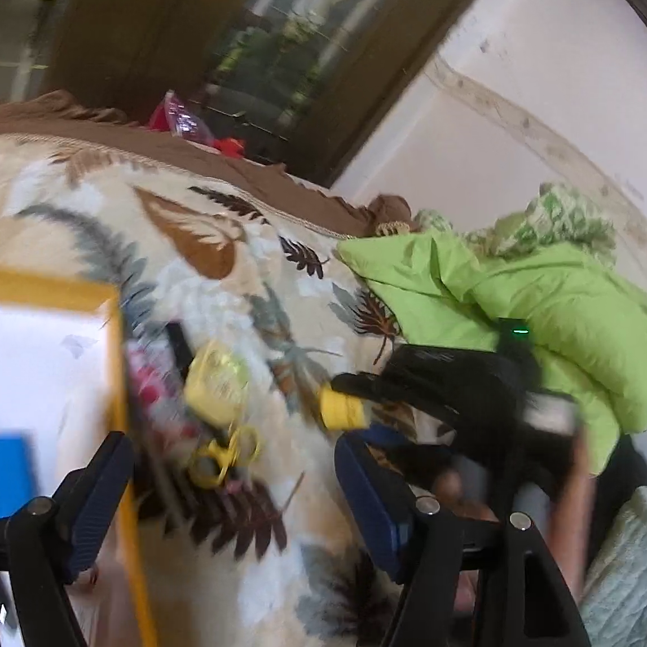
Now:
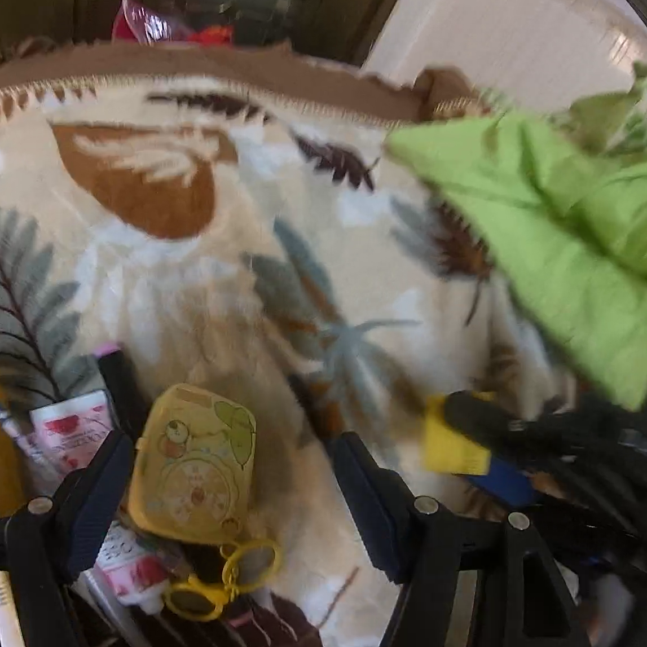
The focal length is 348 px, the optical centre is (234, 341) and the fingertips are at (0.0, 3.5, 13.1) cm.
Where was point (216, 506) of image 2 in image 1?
[233, 395]
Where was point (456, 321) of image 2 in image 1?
[366, 359]
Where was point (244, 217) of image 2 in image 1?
[249, 273]
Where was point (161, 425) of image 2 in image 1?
[208, 353]
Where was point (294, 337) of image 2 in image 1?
[268, 340]
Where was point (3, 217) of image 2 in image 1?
[114, 233]
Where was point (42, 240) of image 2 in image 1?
[141, 255]
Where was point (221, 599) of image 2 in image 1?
[227, 461]
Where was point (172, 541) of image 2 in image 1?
[202, 420]
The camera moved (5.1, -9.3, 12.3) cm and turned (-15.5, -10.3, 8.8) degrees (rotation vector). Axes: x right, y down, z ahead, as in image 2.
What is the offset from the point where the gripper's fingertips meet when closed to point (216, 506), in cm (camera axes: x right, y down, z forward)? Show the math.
Match in image 1: (233, 395)
Lens distortion: large, but it mostly cancels out here
Without the rotation = (233, 395) rotated by (15.5, 10.3, -8.8) degrees = (297, 295)
Shift in y = 295 - 506 = -211 px
Pixels from centre = 295 - 341 = -46 px
Depth = (focal length * move down - pixels from centre * move ahead) / shift = (348 * (-9.3) - (-46) * 12.3) / (-211) = (-3236.4 - (-565.8)) / (-211) = -2670.6 / (-211) = 12.7 cm
Right of the camera ~ -0.7 cm
Down from the camera ~ 6.5 cm
Offset = (right, down, depth) - fingertips = (-0.7, 6.5, 12.7) - (0.0, 3.5, 13.1) = (-0.7, 3.0, -0.4) cm
If I closed now, would that point be between the fingertips? no
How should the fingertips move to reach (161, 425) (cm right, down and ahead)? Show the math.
Match in image 1: (208, 353)
Lens distortion: small
Without the rotation = (208, 353) rotated by (15.5, 10.3, -8.8) degrees = (266, 256)
Shift in y = 256 - 425 = -169 px
Pixels from centre = 256 - 341 = -85 px
Depth = (focal length * move down - pixels from centre * move ahead) / shift = (348 * (-9.3) - (-85) * 12.3) / (-169) = (-3236.4 - (-1045.5)) / (-169) = -2190.9 / (-169) = 13.0 cm
Right of the camera ~ -2.8 cm
Down from the camera ~ 3.3 cm
Offset = (right, down, depth) - fingertips = (-2.8, 3.3, 13.0) - (0.0, 3.5, 13.1) = (-2.8, -0.2, -0.1) cm
If I closed now, would that point be between the fingertips? maybe
